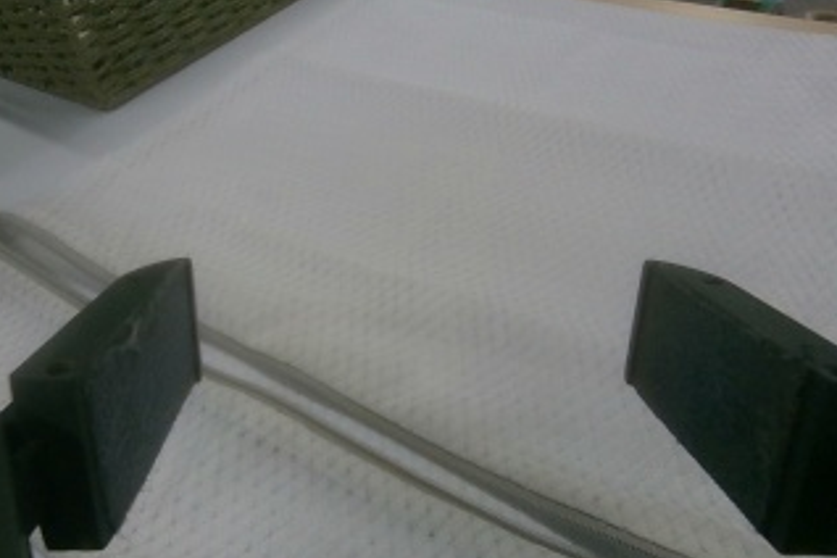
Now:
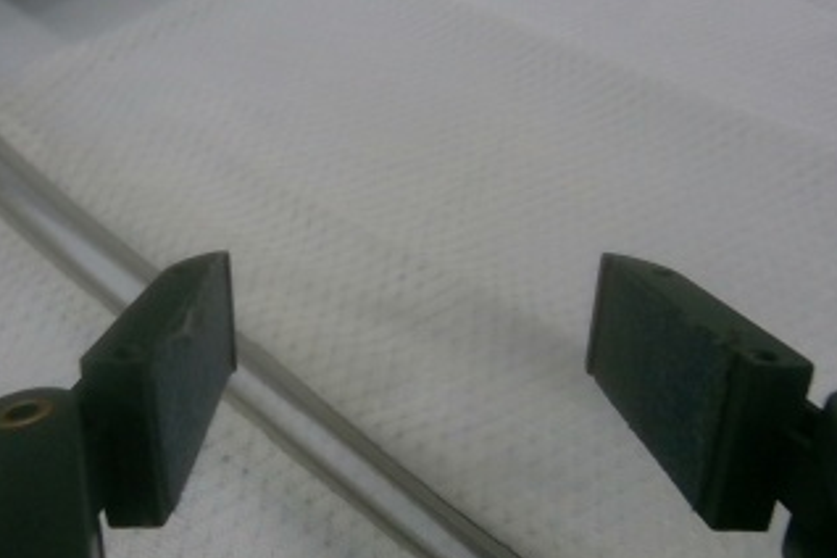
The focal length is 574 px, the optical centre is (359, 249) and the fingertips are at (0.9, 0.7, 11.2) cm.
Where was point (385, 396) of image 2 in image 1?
[396, 386]
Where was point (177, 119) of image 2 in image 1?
[194, 205]
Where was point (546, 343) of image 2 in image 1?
[530, 332]
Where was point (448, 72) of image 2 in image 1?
[412, 139]
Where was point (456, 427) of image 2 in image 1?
[459, 402]
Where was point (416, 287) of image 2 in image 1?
[408, 302]
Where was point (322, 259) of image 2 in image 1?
[330, 292]
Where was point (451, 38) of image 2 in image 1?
[410, 113]
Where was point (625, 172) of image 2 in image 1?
[577, 198]
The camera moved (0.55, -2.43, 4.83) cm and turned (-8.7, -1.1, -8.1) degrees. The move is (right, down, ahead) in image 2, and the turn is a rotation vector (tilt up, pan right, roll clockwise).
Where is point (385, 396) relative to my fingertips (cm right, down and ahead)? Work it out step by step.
In image 1: (396, 386)
Lens distortion: small
With the camera's turn undone = (396, 386) rotated by (8.7, 1.1, 8.1) degrees = (393, 301)
Parallax in y = 301 - 396 = -95 px
Pixels from centre = 301 - 249 = 52 px
Depth = (focal length * move down - pixels from centre * move ahead) / parallax = (574 * (-2.43) - 52 * 4.83) / (-95) = (-1394.82 - 251.16) / (-95) = -1645.98 / (-95) = 17.3 cm
Right of the camera = (x - centre x) * depth / focal length = (385 - 359) * 17.3 / 574 = 0.8 cm
Down from the camera = (y - centre y) * depth / focal length = (396 - 249) * 17.3 / 574 = 4.4 cm
From the fingertips = (right, down, depth) - fingertips = (0.8, 4.4, 17.3) - (0.9, 0.7, 11.2) = (-0.1, 3.7, 6.1) cm
If I closed now, would that point be between the fingertips? no
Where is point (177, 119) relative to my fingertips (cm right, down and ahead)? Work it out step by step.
In image 1: (194, 205)
Lens distortion: small
With the camera's turn undone = (194, 205) rotated by (8.7, 1.1, 8.1) degrees = (216, 94)
Parallax in x = 216 - 177 = 39 px
Pixels from centre = 216 - 359 = -143 px
Depth = (focal length * move right - pixels from centre * move ahead) / parallax = (574 * 0.55 - (-143) * 4.83) / 39 = (315.7 - (-690.69)) / 39 = 1006.39 / 39 = 25.8 cm
Right of the camera = (x - centre x) * depth / focal length = (177 - 359) * 25.8 / 574 = -8.2 cm
Down from the camera = (y - centre y) * depth / focal length = (119 - 249) * 25.8 / 574 = -5.8 cm
From the fingertips = (right, down, depth) - fingertips = (-8.2, -5.8, 25.8) - (0.9, 0.7, 11.2) = (-9.1, -6.5, 14.6) cm
If I closed now, would that point be between the fingertips? no
